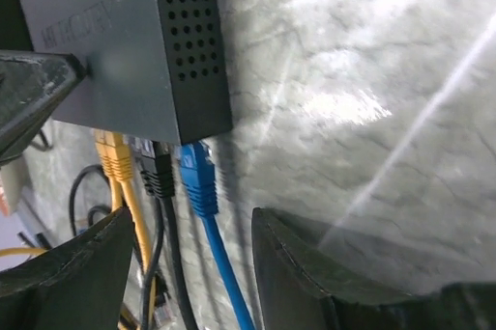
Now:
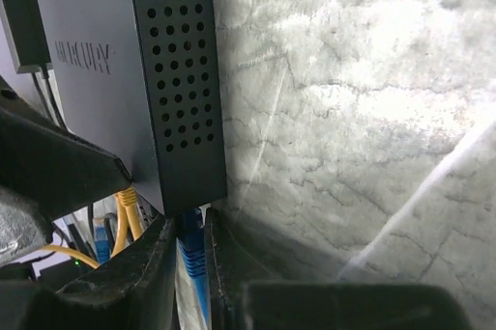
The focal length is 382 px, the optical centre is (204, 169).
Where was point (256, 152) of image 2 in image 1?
[266, 119]
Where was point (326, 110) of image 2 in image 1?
[334, 72]
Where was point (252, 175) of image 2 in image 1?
[262, 140]
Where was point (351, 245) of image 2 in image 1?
[357, 183]
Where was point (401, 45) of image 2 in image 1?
[398, 11]
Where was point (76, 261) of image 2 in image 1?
hidden
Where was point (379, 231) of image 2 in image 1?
[382, 165]
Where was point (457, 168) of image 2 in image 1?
[446, 101]
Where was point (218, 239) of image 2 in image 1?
on the gripper
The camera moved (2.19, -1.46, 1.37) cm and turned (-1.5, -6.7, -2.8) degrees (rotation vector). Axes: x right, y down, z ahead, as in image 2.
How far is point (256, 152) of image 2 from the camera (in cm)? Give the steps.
Match in image 1: (266, 119)
Lens distortion: small
Corrected for the turn = (266, 119) rotated by (1.5, 6.7, 2.8) degrees = (316, 112)
Parallax in x = 316 - 256 = 60 px
Pixels from centre = 316 - 204 = 112 px
Depth = (focal length · move right - pixels from centre · move ahead) / parallax = (382 · 2.19 - 112 · 1.37) / 60 = (836.58 - 153.44) / 60 = 683.14 / 60 = 11.4 cm
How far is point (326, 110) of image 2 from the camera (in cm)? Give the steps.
Match in image 1: (334, 72)
Lens distortion: small
Corrected for the turn = (334, 72) rotated by (1.5, 6.7, 2.8) degrees = (393, 64)
Parallax in x = 393 - 326 = 67 px
Pixels from centre = 393 - 204 = 189 px
Depth = (focal length · move right - pixels from centre · move ahead) / parallax = (382 · 2.19 - 189 · 1.37) / 67 = (836.58 - 258.93) / 67 = 577.65 / 67 = 8.6 cm
